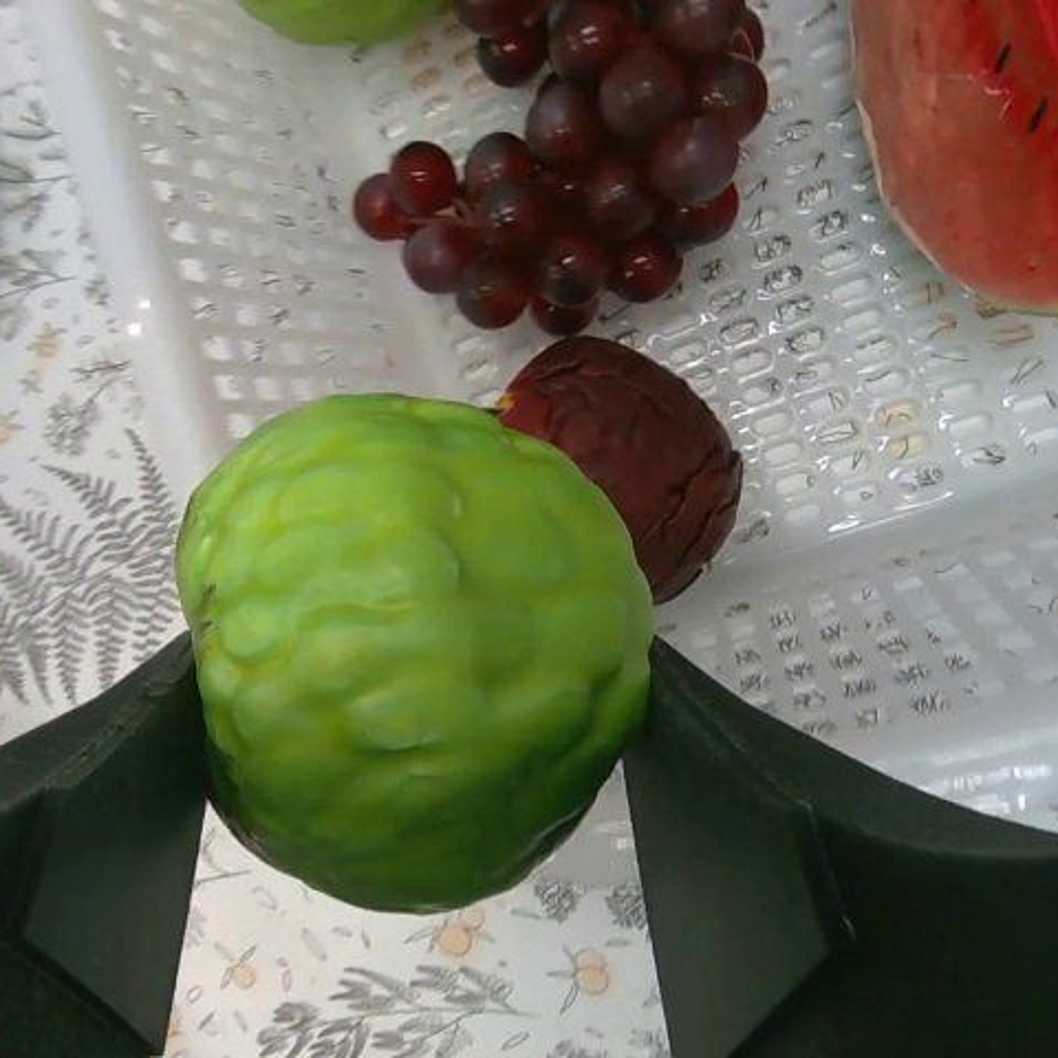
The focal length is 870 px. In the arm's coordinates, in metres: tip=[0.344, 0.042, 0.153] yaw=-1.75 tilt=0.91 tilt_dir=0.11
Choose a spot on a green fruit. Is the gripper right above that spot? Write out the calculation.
Green fruit: at (411, 618)
Going straight down, the gripper lands at: (424, 650)
Gap right in the image ≈ 0.015 m
Gap up in the image ≈ 0.011 m
Image right, in the arm's axes = (cos(yaw), sin(yaw)) = (cos(-1.75), sin(-1.75)) = (-0.178, -0.984)
Image up, in the arm's axes = (-sin(yaw), cos(yaw)) = (0.984, -0.178)
Move = gap right × image right + gap up × image up = 0.015 × (-0.178, -0.984) + 0.011 × (0.984, -0.178) = (0.008, -0.017) m
New position = tip + move = (0.344, 0.042) + (0.008, -0.017) = (0.352, 0.025) m
Distance to move = √(0.008² + (-0.017)²) = 0.019 m
Lined up (within 0.02 m)? 0.019 < 0.02, so yes
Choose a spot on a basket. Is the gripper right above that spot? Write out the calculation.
Basket: at (873, 486)
Going straight down, the gripper lands at: (424, 650)
Gap right in the image ≈ 0.086 m
Gap up in the image ≈ 0.033 m
Image right, in the arm's axes = (cos(yaw), sin(yaw)) = (cos(-1.75), sin(-1.75)) = (-0.178, -0.984)
Image up, in the arm's axes = (-sin(yaw), cos(yaw)) = (0.984, -0.178)
Move = gap right × image right + gap up × image up = 0.086 × (-0.178, -0.984) + 0.033 × (0.984, -0.178) = (0.017, -0.090) m
New position = tip + move = (0.344, 0.042) + (0.017, -0.090) = (0.361, -0.048) m
Distance to move = √(0.017² + (-0.090)²) = 0.092 m
Lined up (within 0.02 m)? 0.092 ≥ 0.02, so no
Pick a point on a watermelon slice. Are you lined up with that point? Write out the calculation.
Watermelon slice: at (1006, 133)
Going straight down, the gripper lands at: (424, 650)
Gap right in the image ≈ 0.104 m
Gap up in the image ≈ 0.105 m
Image right, in the arm's axes = (cos(yaw), sin(yaw)) = (cos(-1.75), sin(-1.75)) = (-0.178, -0.984)
Image up, in the arm's axes = (-sin(yaw), cos(yaw)) = (0.984, -0.178)
Move = gap right × image right + gap up × image up = 0.104 × (-0.178, -0.984) + 0.105 × (0.984, -0.178) = (0.085, -0.121) m
New position = tip + move = (0.344, 0.042) + (0.085, -0.121) = (0.429, -0.079) m
Distance to move = √(0.085² + (-0.121)²) = 0.148 m
Lined up (within 0.02 m)? 0.148 ≥ 0.02, so no
